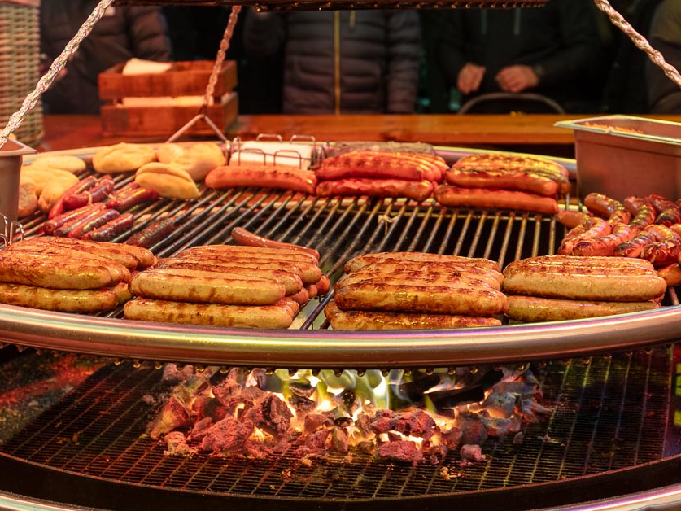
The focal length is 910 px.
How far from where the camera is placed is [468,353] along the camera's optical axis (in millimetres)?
2434

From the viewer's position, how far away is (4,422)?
12.6ft

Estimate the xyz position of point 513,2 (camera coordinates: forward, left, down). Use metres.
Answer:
(3.28, -0.61, -0.90)

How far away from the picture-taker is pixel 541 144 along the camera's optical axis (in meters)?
7.30

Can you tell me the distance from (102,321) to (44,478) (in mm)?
756

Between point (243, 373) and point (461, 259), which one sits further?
point (243, 373)

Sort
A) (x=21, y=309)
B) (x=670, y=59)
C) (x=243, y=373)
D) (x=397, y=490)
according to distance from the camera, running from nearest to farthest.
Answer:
(x=21, y=309) < (x=397, y=490) < (x=243, y=373) < (x=670, y=59)

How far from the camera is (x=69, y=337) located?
2.49 m

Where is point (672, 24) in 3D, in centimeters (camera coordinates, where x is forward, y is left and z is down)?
(763, -271, -189)

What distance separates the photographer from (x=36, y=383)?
427 centimetres

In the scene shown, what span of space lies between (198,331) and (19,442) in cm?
154

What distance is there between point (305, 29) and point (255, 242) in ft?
18.6

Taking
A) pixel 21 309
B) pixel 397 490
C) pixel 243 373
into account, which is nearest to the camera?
pixel 21 309

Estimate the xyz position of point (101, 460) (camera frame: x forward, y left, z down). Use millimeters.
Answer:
(3329, 887, 762)

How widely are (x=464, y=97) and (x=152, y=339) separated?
755 cm

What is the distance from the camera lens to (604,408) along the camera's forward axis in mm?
3959

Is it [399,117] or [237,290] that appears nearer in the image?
[237,290]

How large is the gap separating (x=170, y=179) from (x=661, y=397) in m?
2.52

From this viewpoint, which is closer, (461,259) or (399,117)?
(461,259)

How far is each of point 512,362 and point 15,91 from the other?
536 centimetres

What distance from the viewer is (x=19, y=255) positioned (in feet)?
9.73

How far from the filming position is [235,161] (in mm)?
5019

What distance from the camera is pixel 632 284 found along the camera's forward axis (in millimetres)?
2939
